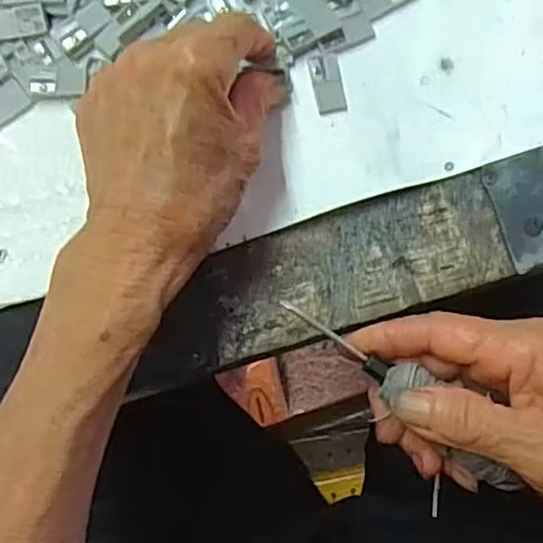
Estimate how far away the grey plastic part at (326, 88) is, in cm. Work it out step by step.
Edges: (320, 53), (334, 113)
Real size ≈ 2.8 cm
Apparent size = sqrt((334 - 320)^2 + (113 - 53)^2) = 62 px
Focal length ≈ 650 px
Distance from the camera = focal length * real size / apparent size = 650 * 2.8 / 62 = 29.4 cm
